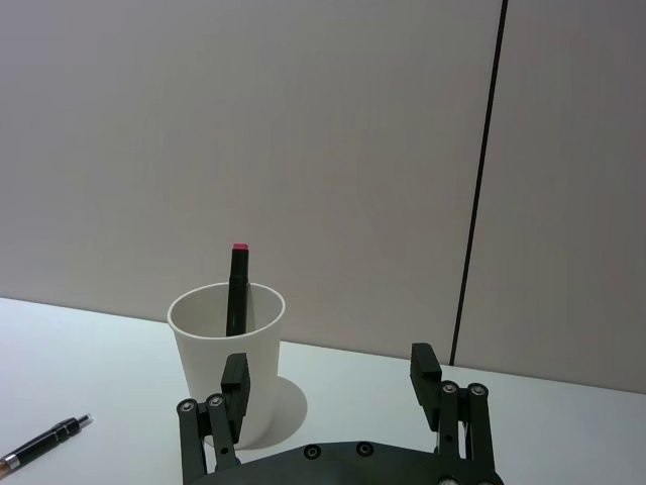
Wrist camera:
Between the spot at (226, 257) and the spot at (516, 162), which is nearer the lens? The spot at (516, 162).
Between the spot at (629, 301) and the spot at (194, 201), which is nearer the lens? The spot at (629, 301).
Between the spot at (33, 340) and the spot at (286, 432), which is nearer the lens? The spot at (286, 432).
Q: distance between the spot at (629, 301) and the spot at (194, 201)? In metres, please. 0.422 m.
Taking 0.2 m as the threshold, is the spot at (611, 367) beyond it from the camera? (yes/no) Yes.
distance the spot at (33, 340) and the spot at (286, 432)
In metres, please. 0.325 m.
